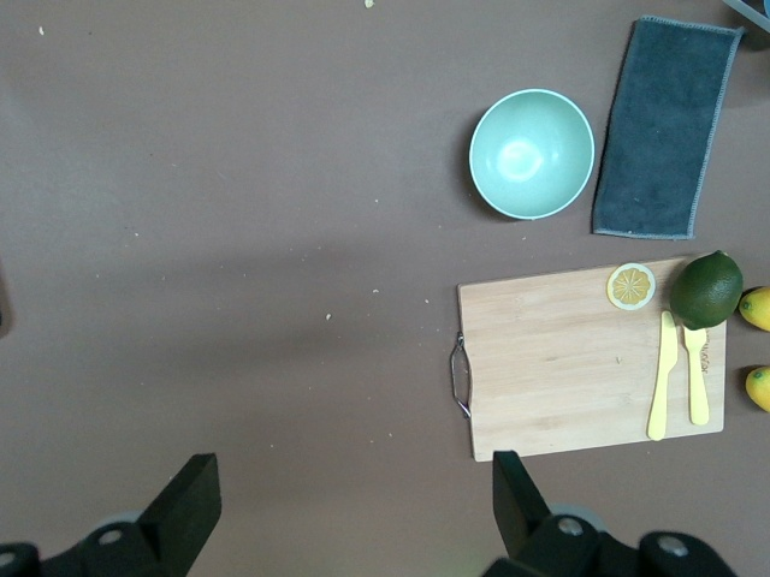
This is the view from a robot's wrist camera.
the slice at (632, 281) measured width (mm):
59
